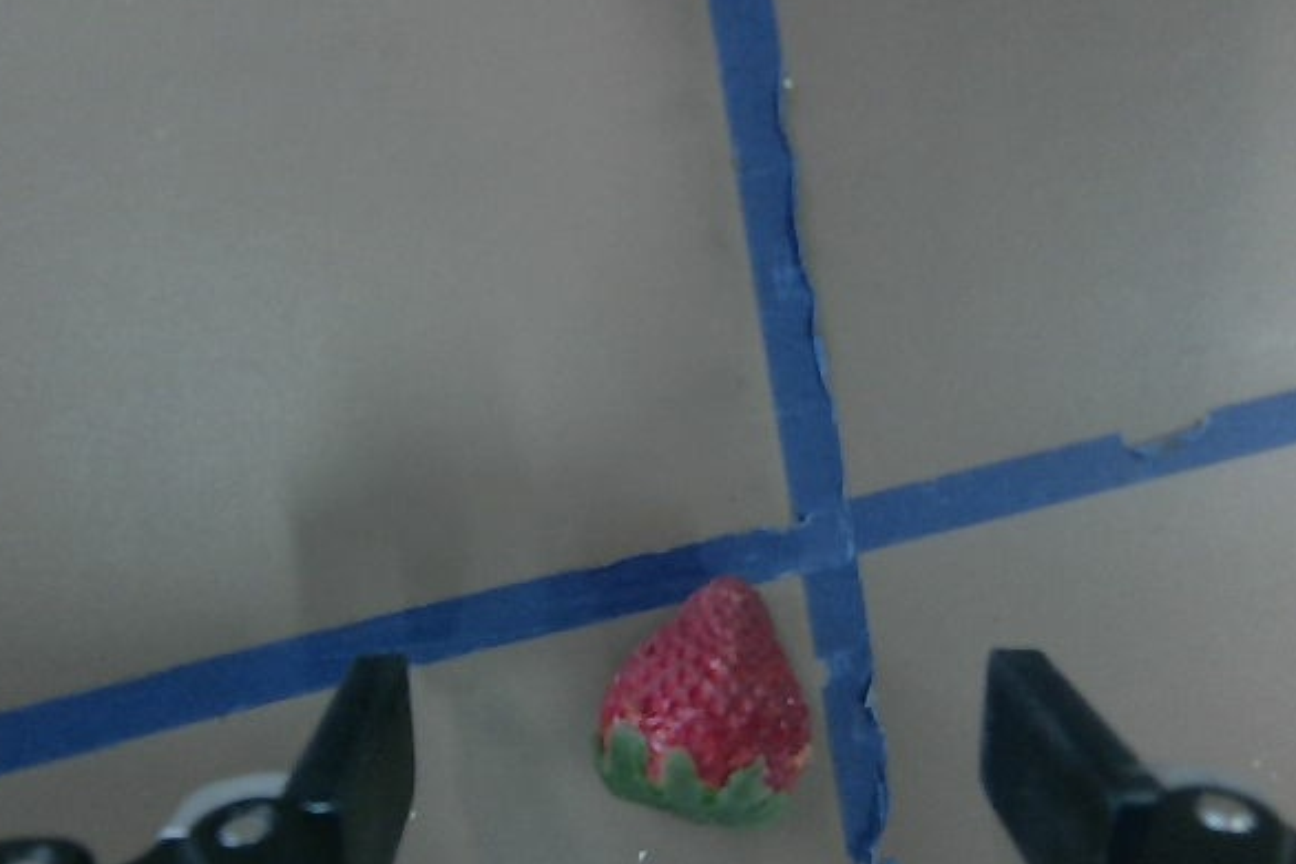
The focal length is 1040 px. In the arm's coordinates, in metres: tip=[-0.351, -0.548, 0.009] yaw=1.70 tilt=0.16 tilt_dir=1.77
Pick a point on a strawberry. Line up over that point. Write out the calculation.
Strawberry: pixel (704, 719)
Spot straight below the gripper: (696, 690)
Offset right in the picture ≈ -0.002 m
Offset up in the picture ≈ 0.002 m
Picture right, in the arm's axes = (cos(yaw), sin(yaw)) = (cos(1.70), sin(1.70)) = (-0.129, 0.992)
Picture up, in the arm's axes = (-sin(yaw), cos(yaw)) = (-0.992, -0.129)
Move = offset right × picture right + offset up × picture up = -0.002 × (-0.129, 0.992) + 0.002 × (-0.992, -0.129) = (-0.002, -0.002) m
Goal = tip + move = (-0.351, -0.548) + (-0.002, -0.002) = (-0.353, -0.550) m
Length of the move = √((-0.002)² + (-0.002)²) = 0.003 m
Lined up before moving (within 0.02 m)? 0.003 < 0.02, so yes
